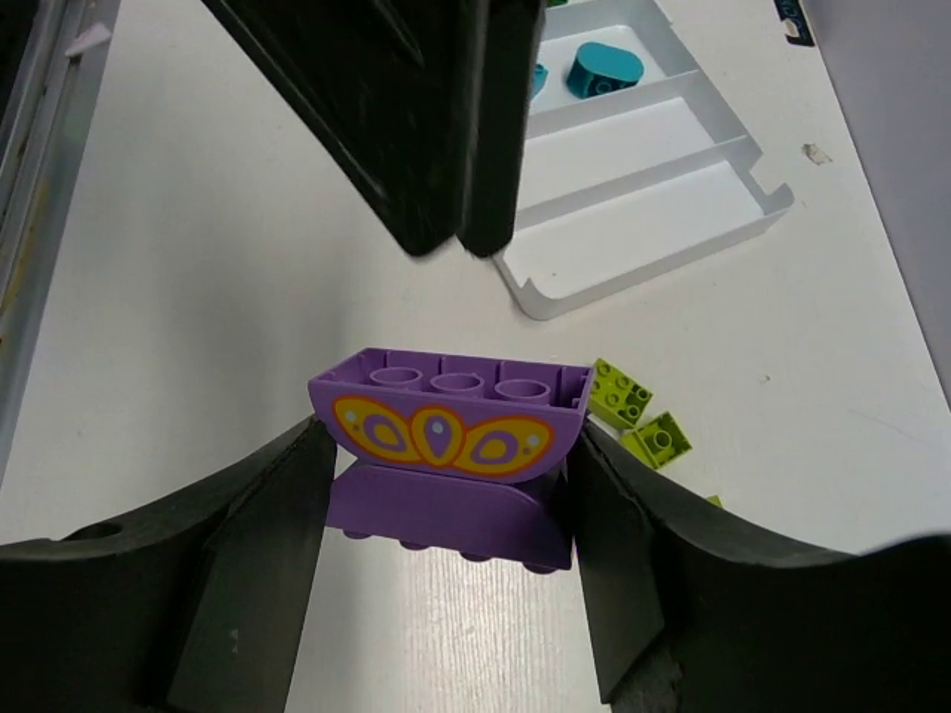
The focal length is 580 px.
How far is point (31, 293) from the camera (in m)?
0.39
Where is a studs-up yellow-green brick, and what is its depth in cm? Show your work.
Pixel: (659, 441)
Endpoints: (645, 426), (667, 463)
Size in pixels = √((667 − 645)² + (463 − 426)²) = 43 px
True size ≈ 3.0 cm
Distance = focal length × true size ÷ size in pixels = 580 × 3.0 ÷ 43 = 40.5 cm
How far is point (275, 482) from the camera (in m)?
0.10
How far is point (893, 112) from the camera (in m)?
0.55
